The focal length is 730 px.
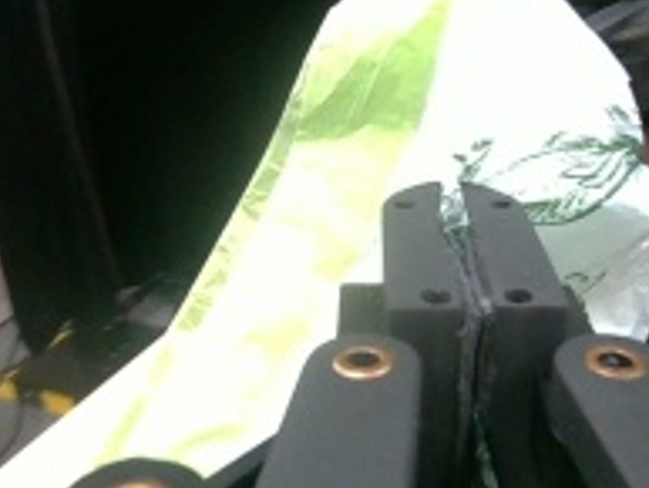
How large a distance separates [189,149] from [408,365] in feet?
5.204

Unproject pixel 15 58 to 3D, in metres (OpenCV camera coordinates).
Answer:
(-0.609, -0.368, 1.465)

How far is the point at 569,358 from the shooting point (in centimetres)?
7.5

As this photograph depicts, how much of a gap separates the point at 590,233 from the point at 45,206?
5.308 ft

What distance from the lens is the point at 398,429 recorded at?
66mm

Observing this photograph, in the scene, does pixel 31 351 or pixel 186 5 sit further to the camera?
pixel 31 351

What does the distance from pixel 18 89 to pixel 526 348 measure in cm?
157.1

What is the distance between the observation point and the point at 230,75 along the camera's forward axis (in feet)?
4.888

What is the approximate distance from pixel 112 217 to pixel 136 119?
0.865 feet

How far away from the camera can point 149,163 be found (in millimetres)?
1683

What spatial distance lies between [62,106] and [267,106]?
0.441 metres

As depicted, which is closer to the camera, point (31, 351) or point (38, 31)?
point (38, 31)

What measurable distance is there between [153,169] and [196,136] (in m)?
0.159

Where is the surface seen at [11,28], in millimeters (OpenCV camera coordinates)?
(-607, -421, 1440)

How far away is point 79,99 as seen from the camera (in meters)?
1.595

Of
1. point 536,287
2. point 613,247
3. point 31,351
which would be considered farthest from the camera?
point 31,351

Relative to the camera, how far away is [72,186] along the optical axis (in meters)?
1.635

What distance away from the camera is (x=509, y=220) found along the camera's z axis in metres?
0.110

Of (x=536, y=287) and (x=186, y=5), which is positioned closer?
(x=536, y=287)

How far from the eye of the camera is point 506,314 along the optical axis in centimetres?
8.3

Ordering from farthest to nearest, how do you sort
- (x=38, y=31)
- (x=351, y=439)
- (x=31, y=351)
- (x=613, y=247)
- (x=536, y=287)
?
(x=31, y=351) → (x=38, y=31) → (x=613, y=247) → (x=536, y=287) → (x=351, y=439)

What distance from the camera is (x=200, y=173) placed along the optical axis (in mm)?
1635

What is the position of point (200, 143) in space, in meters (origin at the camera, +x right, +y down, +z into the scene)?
(-0.267, -0.221, 1.598)
